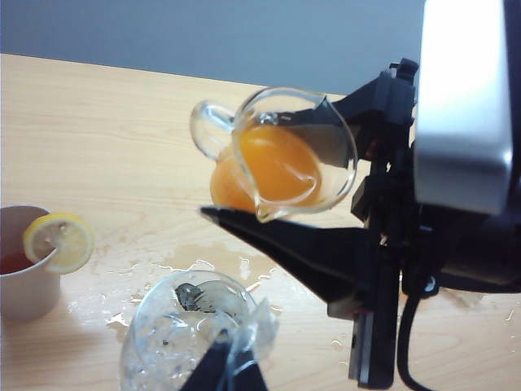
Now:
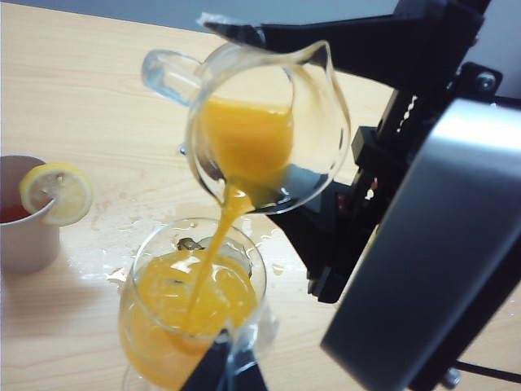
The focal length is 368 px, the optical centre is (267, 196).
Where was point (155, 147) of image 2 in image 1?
[154, 189]
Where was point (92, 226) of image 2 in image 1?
[92, 271]
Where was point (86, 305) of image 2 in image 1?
[85, 353]
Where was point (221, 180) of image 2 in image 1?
moved
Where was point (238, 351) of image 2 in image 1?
on the gripper
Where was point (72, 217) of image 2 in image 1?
[74, 265]
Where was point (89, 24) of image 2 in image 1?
[93, 73]
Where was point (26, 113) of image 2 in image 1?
[30, 160]
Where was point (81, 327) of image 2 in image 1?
[80, 376]
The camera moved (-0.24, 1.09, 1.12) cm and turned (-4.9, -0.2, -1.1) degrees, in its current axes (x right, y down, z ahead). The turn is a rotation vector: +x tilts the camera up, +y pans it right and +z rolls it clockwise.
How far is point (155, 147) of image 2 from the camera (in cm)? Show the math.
Match in image 1: (154, 189)
Lens distortion: small
With the camera's turn undone = (154, 189) rotated by (4.9, 0.2, 1.1) degrees = (155, 155)
Disparity in y = 155 - 147 = 8 px, too small to triangulate
Depth by eye ≈ 49.6 cm
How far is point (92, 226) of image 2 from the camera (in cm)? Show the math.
Match in image 1: (92, 271)
Lens distortion: small
With the camera's turn undone = (92, 271) rotated by (4.9, 0.2, 1.1) degrees = (95, 235)
Disparity in y = 235 - 226 = 9 px, too small to triangulate
Depth by eye ≈ 39.8 cm
